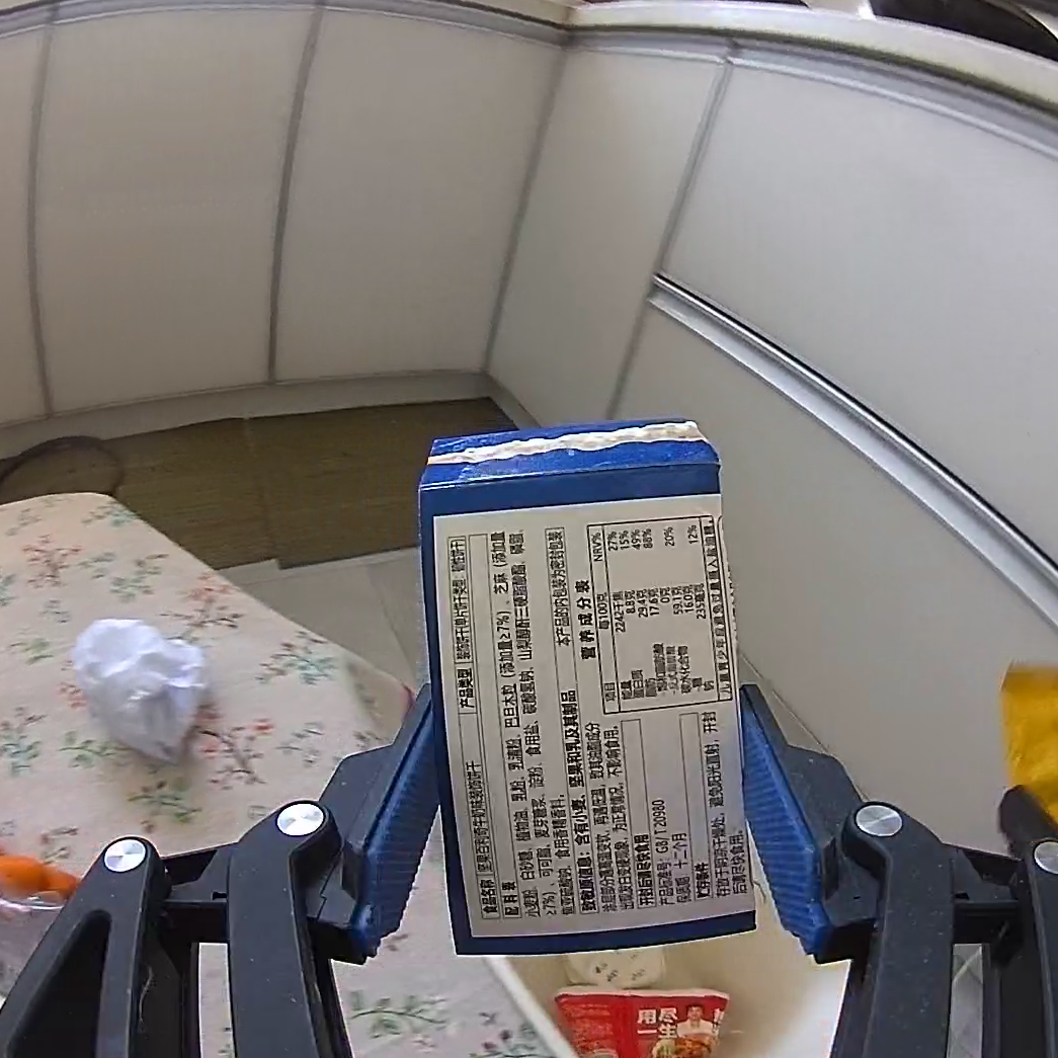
Q: Who is nearer to the camera, the blue carton at (580, 614) or the yellow snack bag?
A: The blue carton is the nearer one.
Q: I'm about to grab the blue carton at (580, 614). How wide is it in millimetres?
A: 55 mm
